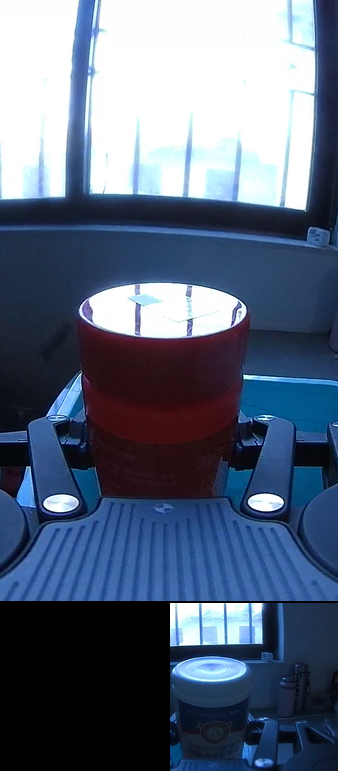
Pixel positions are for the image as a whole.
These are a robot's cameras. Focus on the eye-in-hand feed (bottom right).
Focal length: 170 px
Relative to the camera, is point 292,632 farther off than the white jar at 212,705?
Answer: yep
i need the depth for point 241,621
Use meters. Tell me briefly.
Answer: The z-distance from the camera to point 241,621 is 1.002 meters.
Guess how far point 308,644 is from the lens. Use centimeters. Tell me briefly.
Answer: Point 308,644 appears at a camera distance of 88.7 centimeters.
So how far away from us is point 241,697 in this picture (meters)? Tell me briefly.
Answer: In camera coordinates, point 241,697 has a depth of 0.090 meters.
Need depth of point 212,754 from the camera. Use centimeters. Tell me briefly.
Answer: Point 212,754 is at a depth of 9.6 centimeters.
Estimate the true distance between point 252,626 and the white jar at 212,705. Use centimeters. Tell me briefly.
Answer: The distance from point 252,626 to the white jar at 212,705 is 100.4 centimeters.
